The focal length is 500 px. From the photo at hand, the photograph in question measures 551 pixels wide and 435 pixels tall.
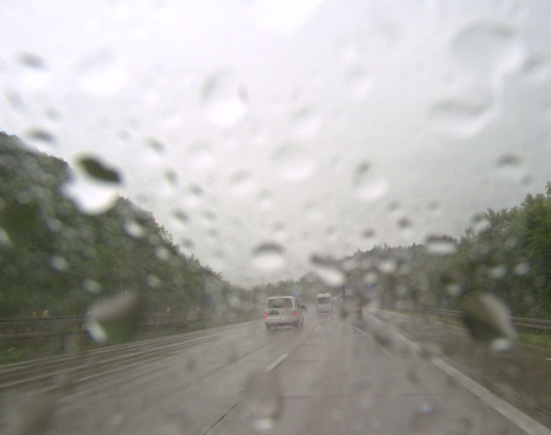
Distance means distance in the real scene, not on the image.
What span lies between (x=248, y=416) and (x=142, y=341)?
1962 cm

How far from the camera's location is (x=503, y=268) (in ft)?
114

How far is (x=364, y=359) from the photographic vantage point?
208ft

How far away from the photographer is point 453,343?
3340cm

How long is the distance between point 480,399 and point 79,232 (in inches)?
3015

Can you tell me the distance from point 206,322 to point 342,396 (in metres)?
29.5

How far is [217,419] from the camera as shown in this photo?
6.78 meters

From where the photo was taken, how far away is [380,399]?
7.49 metres

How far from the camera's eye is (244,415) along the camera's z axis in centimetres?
707

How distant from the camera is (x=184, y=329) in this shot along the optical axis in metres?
32.4

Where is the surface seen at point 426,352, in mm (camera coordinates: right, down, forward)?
(4477, 3881, 13906)

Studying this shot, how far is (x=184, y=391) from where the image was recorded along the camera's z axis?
907 cm

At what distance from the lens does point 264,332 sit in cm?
2708

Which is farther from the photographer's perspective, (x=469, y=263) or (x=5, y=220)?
(x=5, y=220)

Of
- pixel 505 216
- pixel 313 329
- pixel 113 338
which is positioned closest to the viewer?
pixel 113 338

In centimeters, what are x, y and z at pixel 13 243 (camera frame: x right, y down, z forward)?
(-2835, 336, 6105)

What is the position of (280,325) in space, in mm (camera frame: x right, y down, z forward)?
(414, 5819, 26917)

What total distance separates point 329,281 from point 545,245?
40.2 meters

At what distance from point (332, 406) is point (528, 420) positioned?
276cm

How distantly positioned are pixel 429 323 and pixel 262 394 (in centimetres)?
2852

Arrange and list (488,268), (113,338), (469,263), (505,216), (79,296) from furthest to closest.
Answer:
(79,296)
(469,263)
(488,268)
(505,216)
(113,338)

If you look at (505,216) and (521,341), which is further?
(505,216)

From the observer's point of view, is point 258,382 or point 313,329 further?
point 313,329
